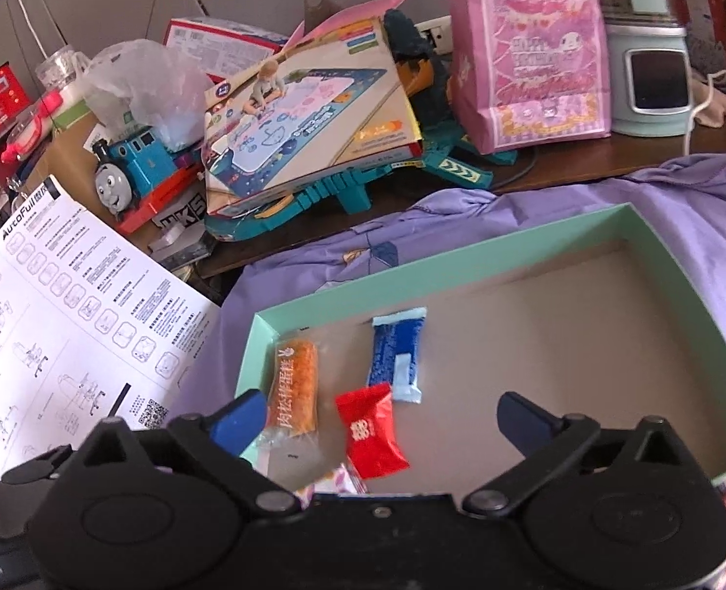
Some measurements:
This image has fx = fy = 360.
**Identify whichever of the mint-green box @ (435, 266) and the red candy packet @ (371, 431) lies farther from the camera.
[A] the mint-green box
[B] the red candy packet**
A

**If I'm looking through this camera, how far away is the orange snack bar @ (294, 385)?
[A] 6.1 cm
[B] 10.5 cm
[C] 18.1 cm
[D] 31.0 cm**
D

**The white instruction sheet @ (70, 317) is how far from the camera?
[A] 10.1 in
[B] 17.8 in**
B

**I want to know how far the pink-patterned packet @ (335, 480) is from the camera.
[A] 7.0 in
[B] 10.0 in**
B

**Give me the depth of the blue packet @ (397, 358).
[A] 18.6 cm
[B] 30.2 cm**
B

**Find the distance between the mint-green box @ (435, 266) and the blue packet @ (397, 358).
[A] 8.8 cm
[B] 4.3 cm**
A

